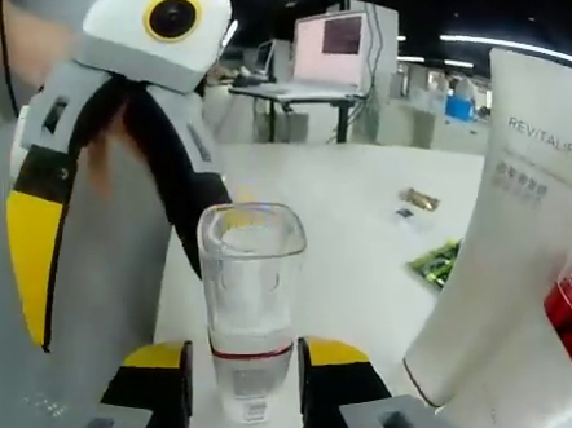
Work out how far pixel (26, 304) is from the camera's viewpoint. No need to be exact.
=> 0.05 m.
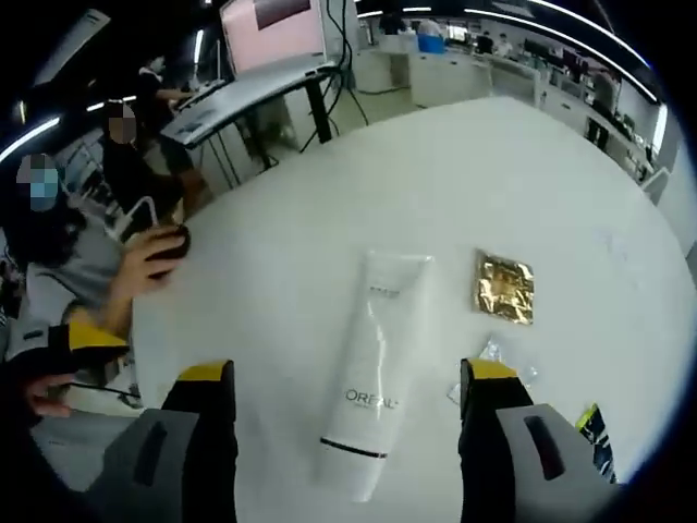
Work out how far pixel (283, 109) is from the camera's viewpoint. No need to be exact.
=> 1.40 m.
